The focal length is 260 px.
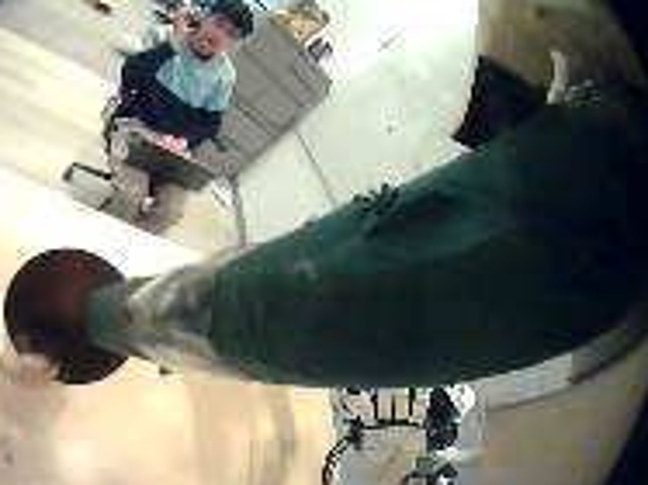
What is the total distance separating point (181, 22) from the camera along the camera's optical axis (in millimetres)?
709

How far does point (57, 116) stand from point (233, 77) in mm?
1291

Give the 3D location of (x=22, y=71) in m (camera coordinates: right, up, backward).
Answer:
(-1.951, 1.341, -0.731)

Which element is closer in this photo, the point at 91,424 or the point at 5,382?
the point at 5,382

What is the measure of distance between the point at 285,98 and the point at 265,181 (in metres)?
0.763

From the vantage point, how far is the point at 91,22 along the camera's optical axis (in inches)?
69.39

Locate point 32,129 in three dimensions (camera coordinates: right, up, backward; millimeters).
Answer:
(-1592, 713, -758)

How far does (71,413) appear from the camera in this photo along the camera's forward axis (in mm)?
202

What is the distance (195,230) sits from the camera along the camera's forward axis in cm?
169.3

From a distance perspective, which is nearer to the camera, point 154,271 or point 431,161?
point 154,271

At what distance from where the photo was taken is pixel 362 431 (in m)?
0.345

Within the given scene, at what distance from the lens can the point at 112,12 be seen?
2.415 metres

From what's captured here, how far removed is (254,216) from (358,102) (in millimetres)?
1265

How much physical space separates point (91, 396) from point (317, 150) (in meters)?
2.091

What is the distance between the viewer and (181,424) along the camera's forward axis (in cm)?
37.0

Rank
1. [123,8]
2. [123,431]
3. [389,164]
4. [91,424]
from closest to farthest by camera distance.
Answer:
[91,424]
[123,431]
[389,164]
[123,8]

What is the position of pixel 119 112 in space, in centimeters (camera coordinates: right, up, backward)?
(-91.0, 65.9, -88.2)

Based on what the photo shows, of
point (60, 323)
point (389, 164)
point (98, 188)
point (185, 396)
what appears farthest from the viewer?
point (389, 164)

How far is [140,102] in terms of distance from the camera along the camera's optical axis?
852mm

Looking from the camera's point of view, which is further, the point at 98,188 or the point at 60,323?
the point at 98,188

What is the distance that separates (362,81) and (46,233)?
7.847 feet

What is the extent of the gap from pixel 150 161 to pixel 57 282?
779 mm

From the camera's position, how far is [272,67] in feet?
6.042
